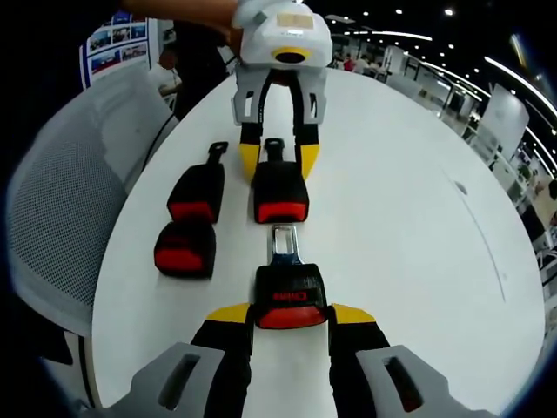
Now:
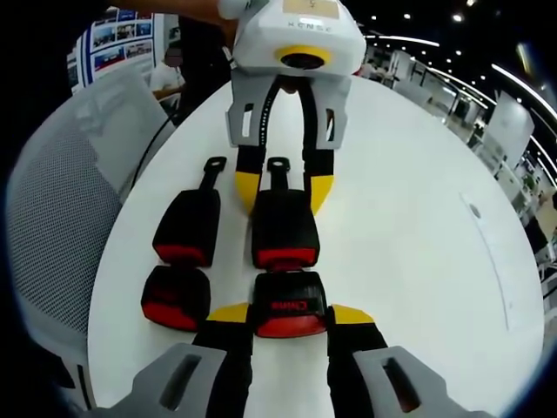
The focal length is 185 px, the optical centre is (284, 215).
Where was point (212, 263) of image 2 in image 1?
[218, 219]
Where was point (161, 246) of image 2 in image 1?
[174, 204]
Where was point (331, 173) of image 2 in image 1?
[316, 143]
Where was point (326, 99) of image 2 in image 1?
[309, 86]
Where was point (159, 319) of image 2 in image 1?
[170, 266]
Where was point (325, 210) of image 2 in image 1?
[313, 177]
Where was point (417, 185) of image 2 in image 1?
[401, 163]
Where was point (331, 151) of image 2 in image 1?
[315, 125]
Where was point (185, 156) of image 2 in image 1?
[191, 142]
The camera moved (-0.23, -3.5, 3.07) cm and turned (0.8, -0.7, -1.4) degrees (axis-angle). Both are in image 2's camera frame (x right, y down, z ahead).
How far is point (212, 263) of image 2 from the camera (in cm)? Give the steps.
Same point in image 1: (218, 219)
Lens distortion: small
Corrected for the turn = (218, 219) rotated by (-0.8, 0.7, 1.4) degrees = (220, 220)
Disparity in y = 220 − 263 = -43 px
Pixels from centre = 220 − 215 = 5 px
Depth = (focal length × move down − pixels from centre × move ahead) / disparity = (185 × (-3.5) − 5 × 3.07) / (-43) = (-647.5 − 15.35) / (-43) = -662.85 / (-43) = 15.4 cm
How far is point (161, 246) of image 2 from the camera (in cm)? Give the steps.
Same point in image 1: (174, 204)
Lens distortion: too large to triangulate
Estimated depth ≈ 12.3 cm
